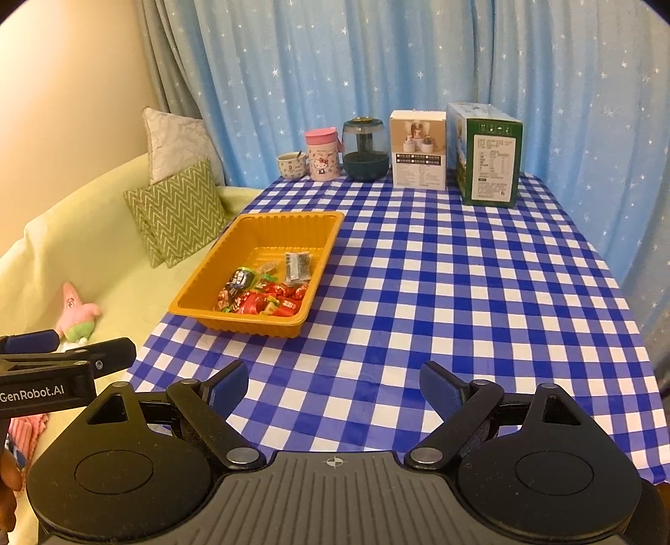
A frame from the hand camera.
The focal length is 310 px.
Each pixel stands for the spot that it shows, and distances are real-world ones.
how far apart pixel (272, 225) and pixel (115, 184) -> 1.088m.
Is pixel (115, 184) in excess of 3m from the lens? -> No.
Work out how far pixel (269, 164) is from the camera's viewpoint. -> 1.387m.
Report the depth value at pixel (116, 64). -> 1.018m.
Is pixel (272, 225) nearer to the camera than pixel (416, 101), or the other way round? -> Pixel (272, 225).
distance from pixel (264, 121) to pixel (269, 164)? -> 0.218m.
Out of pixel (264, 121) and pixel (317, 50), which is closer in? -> Pixel (317, 50).
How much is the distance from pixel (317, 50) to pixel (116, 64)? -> 1.153m.
